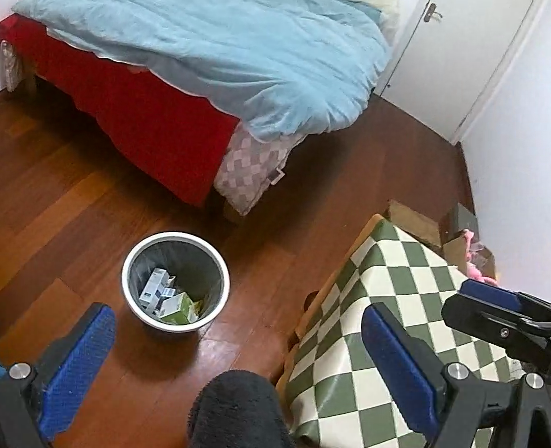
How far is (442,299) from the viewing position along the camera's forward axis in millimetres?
669

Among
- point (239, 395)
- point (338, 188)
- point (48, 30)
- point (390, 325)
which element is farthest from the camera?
point (338, 188)

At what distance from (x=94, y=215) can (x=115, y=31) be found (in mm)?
626

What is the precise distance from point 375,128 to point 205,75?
161.4cm

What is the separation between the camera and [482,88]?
2054 mm

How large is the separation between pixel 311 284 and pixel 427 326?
527mm

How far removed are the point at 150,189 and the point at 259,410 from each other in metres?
0.923

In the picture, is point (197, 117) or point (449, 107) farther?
point (449, 107)

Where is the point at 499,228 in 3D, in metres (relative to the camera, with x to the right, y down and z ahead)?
(1.245, 0.032, 1.401)

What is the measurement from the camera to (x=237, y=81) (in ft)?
2.265

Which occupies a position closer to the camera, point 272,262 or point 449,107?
point 272,262

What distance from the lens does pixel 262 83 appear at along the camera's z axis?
676mm

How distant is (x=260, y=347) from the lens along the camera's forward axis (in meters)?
0.891

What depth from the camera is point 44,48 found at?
857 millimetres

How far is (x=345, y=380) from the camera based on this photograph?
1.564 ft

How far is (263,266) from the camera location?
1068 millimetres

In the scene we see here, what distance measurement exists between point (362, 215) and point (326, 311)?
74.1 cm

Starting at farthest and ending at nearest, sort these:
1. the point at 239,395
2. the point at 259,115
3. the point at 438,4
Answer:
the point at 438,4 > the point at 259,115 > the point at 239,395

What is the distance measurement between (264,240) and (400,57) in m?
2.120

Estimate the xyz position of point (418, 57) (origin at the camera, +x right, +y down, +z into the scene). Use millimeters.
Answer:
(1236, -1356, 2148)

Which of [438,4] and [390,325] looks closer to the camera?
[390,325]

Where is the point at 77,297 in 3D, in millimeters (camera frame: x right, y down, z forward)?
(-575, 222, 768)

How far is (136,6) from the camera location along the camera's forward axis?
921 millimetres
